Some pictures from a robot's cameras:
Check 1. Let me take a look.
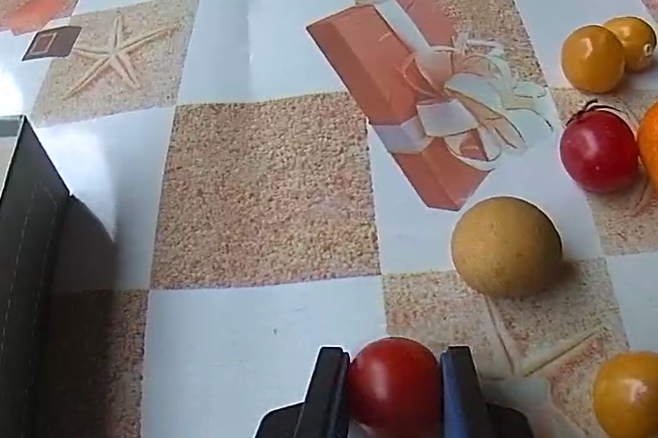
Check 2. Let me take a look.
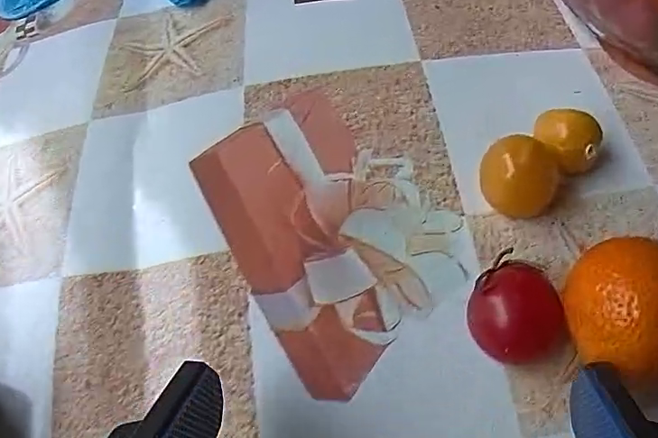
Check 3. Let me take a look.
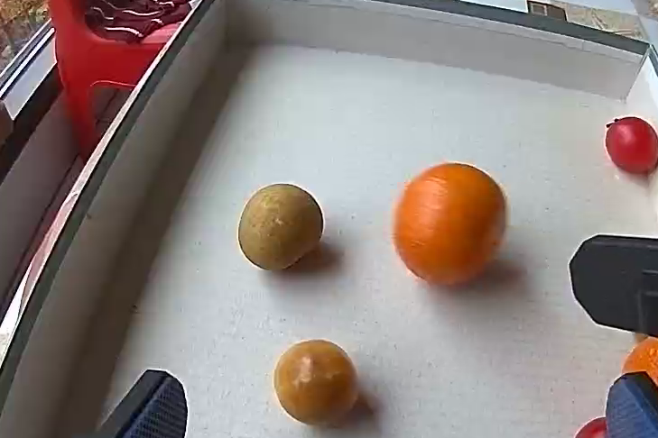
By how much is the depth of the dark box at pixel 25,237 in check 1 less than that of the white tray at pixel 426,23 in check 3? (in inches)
4.8 inches.

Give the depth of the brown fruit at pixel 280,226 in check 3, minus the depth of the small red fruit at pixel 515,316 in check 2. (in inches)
1.5 inches.

